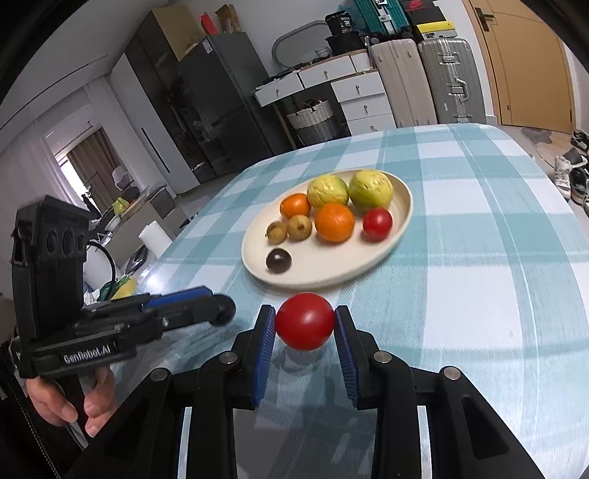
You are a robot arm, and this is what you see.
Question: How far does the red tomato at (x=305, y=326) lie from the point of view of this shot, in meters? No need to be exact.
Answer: Maybe 0.11 meters.

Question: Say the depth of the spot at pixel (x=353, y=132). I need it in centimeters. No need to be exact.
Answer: Around 159 centimeters.

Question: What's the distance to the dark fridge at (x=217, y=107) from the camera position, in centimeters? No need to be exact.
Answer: Looks like 187 centimeters.

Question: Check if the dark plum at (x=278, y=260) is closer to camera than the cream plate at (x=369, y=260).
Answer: No

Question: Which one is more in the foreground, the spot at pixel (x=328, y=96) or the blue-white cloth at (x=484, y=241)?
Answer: It looks like the blue-white cloth at (x=484, y=241) is nearer.

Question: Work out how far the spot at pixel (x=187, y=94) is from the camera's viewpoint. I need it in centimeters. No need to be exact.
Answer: That's 199 centimeters.

